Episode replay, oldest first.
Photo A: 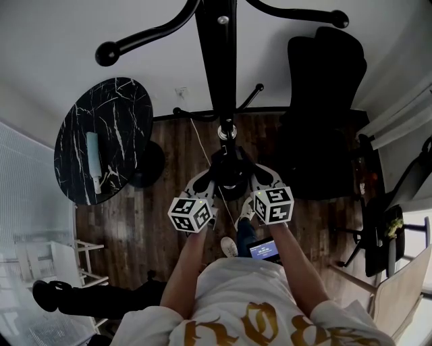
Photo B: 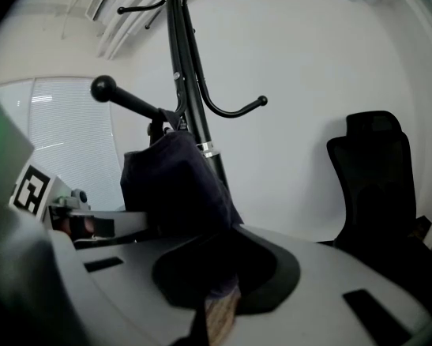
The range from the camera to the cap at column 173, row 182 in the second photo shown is 108 millimetres.
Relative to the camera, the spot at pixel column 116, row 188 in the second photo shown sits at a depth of 1355 millimetres.
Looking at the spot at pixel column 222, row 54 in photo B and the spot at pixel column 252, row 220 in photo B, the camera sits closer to the spot at pixel column 222, row 54 in photo B.
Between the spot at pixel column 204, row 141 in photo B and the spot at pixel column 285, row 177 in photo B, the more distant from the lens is the spot at pixel column 285, row 177 in photo B.
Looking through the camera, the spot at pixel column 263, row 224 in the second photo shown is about 903 millimetres away.
